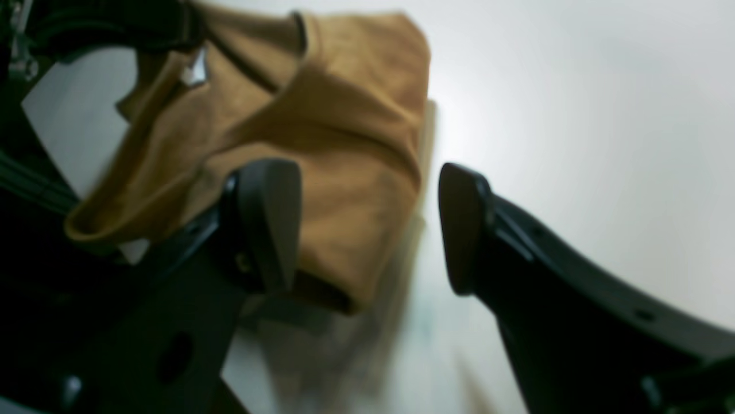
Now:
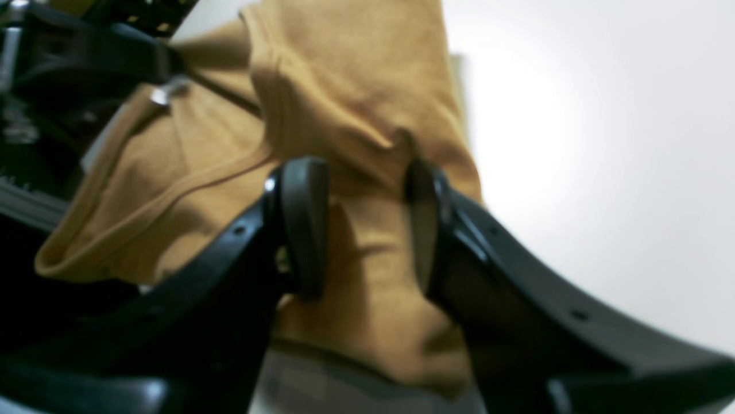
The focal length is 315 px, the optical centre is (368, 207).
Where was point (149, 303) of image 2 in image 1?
on the gripper
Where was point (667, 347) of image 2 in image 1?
on the gripper
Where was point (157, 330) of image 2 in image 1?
on the gripper
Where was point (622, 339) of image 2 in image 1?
on the gripper
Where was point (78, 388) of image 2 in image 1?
on the gripper
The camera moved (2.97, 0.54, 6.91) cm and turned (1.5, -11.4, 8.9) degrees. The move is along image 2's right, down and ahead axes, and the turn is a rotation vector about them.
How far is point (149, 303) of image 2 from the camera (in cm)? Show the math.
Same point in image 1: it moves with the camera, so can't triangulate
Depth ≈ 6.0 cm
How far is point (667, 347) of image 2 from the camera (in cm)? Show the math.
Same point in image 1: it moves with the camera, so can't triangulate
Depth ≈ 4.7 cm
